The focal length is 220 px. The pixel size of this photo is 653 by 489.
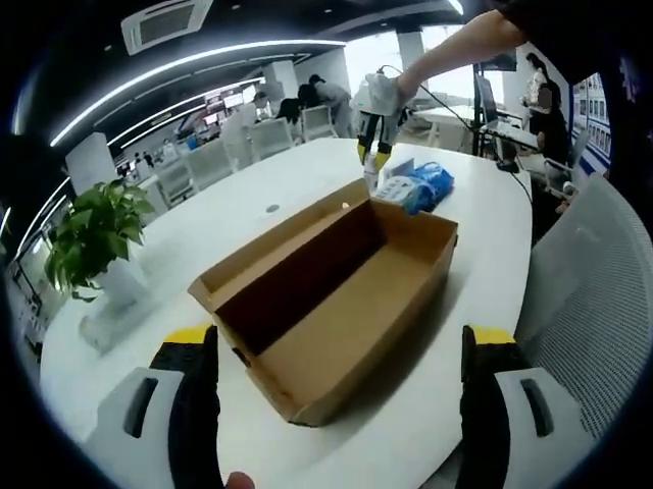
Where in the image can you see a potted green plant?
(92, 239)

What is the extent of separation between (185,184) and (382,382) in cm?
330.9

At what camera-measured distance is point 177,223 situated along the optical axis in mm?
651

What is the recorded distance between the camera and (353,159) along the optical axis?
80.2 centimetres

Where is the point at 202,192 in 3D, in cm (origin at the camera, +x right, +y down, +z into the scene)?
(-63.9, -21.5, 88.2)

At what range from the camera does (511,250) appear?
0.306 metres

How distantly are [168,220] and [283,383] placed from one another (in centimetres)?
83.6

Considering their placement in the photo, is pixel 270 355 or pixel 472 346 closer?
pixel 472 346

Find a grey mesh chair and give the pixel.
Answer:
(602, 306)

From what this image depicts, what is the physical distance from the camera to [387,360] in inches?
8.70

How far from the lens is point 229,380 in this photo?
8.54 inches

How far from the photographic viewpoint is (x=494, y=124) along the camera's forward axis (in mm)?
699

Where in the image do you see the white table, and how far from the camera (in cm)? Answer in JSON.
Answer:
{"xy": [244, 219], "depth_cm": 56.0}

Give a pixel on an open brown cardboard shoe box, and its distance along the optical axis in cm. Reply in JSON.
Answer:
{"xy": [348, 306], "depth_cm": 29.4}

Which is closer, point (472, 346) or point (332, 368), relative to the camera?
point (472, 346)

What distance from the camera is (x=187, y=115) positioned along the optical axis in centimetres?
428.1

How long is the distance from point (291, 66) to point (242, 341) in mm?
7167

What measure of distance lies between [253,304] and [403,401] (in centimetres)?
21.0

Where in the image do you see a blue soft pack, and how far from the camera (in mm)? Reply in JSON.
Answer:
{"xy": [413, 187], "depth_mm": 397}

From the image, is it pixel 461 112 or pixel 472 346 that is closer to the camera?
pixel 472 346

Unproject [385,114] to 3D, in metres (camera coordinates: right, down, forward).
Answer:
(0.085, -0.210, 0.322)

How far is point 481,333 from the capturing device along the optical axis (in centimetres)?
8.6
